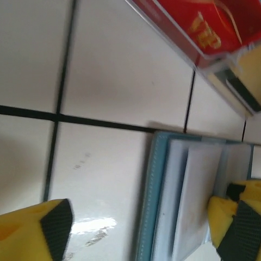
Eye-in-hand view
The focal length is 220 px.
Operator: Forward gap along the gripper's pointing direction between gripper tips and the reddish card at <211, 22>?
Robot: 83 mm.
Operator: Determine whether the gripper is lined up with the reddish card at <211, 22> to a tolerance of 50 mm. Answer yes or no.
Robot: No.
